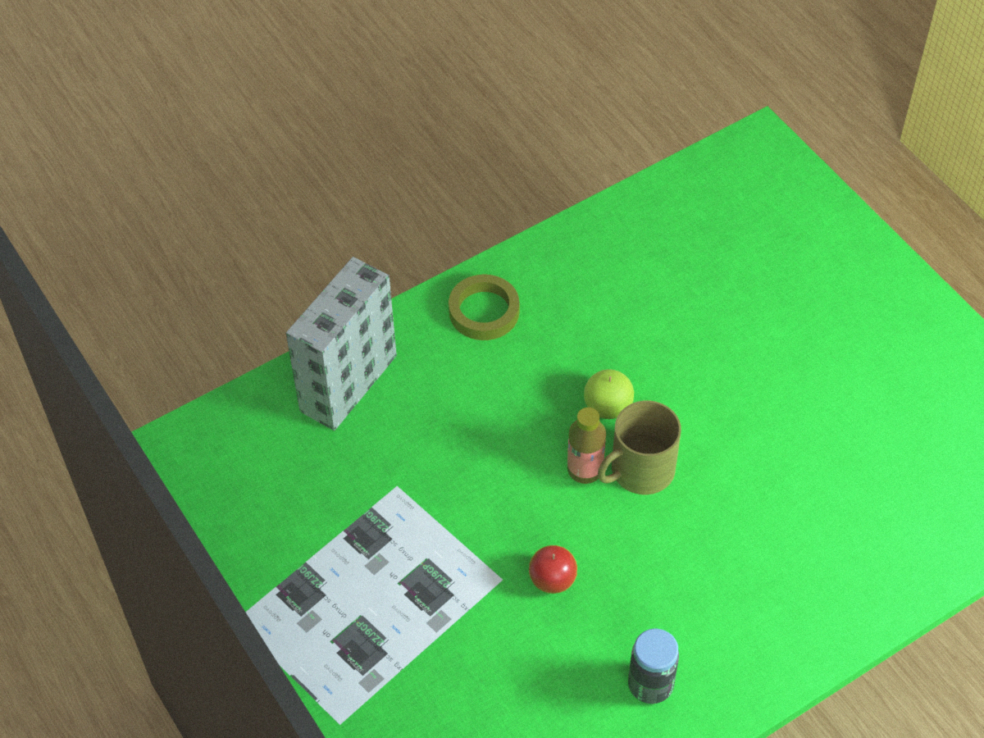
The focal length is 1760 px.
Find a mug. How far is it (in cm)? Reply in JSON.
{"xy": [644, 448], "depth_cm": 250.6}
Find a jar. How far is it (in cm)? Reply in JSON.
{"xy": [653, 666], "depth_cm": 219.9}
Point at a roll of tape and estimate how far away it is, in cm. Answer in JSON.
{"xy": [485, 327], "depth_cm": 260.5}
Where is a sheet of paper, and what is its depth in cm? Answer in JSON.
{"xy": [370, 603], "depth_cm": 237.3}
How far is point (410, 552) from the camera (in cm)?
241.7
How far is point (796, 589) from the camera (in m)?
2.379
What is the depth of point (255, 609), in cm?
236.9
